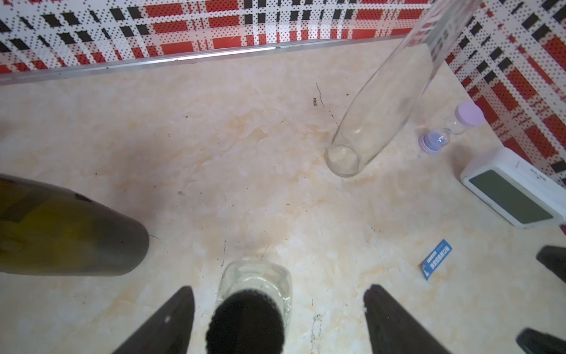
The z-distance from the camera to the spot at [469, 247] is 384 mm.
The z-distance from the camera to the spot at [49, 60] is 441 mm.
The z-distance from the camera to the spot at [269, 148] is 412 mm.
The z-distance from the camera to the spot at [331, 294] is 332 mm.
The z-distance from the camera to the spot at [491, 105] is 532 mm.
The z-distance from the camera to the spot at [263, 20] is 504 mm.
